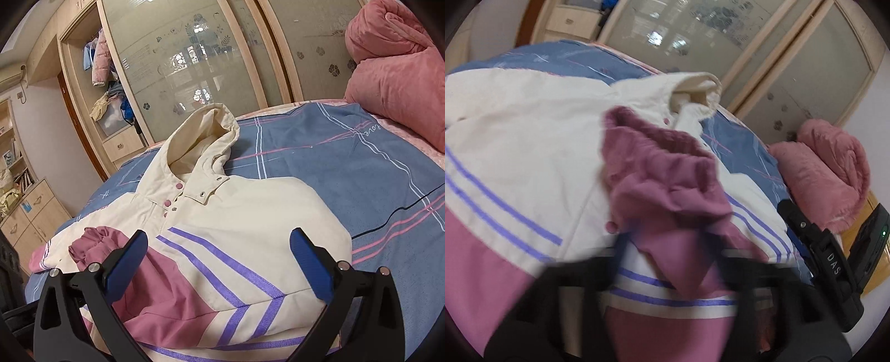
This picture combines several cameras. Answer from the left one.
distance from camera to the bed at column 348, row 167?
Answer:
The depth is 28.9 centimeters.
What's nearer the camera in this picture, the spot at pixel column 187, row 57 or the spot at pixel column 85, row 113?
Answer:
The spot at pixel column 187, row 57 is closest.
Distance of the spot at pixel column 273, row 144 from the lens?
Answer:
50.6 centimeters, roughly.
Would the spot at pixel column 183, row 116 be farther from the viewpoint than the spot at pixel column 76, row 202?
Answer:
No.
Compute the depth of the spot at pixel column 79, row 113 in camera coordinates.
Answer:
The camera is 101.2 centimeters from the spot at pixel column 79, row 113.
